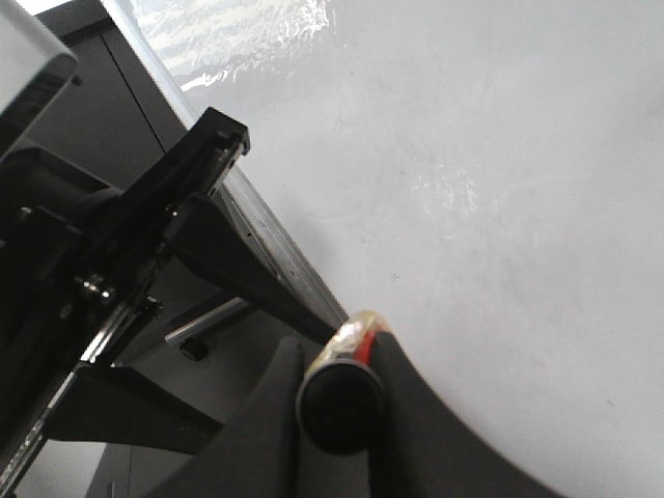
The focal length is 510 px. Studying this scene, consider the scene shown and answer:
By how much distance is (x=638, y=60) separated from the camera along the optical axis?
20.0cm

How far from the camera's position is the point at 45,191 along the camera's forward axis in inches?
6.60

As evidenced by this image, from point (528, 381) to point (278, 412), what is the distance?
157 millimetres

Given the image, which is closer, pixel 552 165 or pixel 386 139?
pixel 552 165

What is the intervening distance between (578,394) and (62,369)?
0.604ft

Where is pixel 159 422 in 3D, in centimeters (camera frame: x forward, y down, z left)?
(17.6, 6.4, 6.1)

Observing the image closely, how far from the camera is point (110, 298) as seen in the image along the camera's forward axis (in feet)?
0.580

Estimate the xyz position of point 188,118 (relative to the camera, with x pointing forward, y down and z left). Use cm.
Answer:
(46.7, -10.9, 13.5)

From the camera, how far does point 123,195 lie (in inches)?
7.05

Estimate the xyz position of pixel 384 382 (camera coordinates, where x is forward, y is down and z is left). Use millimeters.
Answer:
(89, 25, -8)

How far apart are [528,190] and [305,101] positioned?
0.596 ft

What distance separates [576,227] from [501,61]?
9.0cm

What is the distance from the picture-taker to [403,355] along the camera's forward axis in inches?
3.89

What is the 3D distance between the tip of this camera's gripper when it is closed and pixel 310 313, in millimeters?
95

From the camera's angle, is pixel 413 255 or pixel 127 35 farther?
pixel 127 35

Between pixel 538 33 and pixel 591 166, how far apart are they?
0.070 m

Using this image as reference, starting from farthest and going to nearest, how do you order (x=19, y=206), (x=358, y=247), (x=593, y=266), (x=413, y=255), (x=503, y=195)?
(x=358, y=247) > (x=413, y=255) > (x=503, y=195) > (x=593, y=266) > (x=19, y=206)

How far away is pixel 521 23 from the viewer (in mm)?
240

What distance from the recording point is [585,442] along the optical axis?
19.0cm

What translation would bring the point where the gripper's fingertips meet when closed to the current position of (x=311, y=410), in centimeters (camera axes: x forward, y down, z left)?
(-3.0, -0.2, 0.5)

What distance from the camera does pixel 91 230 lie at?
0.555 feet

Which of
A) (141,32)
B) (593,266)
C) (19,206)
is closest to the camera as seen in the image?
(19,206)

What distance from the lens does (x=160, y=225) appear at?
0.192 metres

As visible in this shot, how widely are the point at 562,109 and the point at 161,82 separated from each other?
1.403 feet

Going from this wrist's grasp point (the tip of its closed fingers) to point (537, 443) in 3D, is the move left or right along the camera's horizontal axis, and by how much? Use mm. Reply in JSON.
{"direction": "right", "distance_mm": 79}

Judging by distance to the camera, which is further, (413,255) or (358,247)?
(358,247)

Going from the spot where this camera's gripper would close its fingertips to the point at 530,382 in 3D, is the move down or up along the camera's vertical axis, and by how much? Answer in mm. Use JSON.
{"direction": "down", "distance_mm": 26}
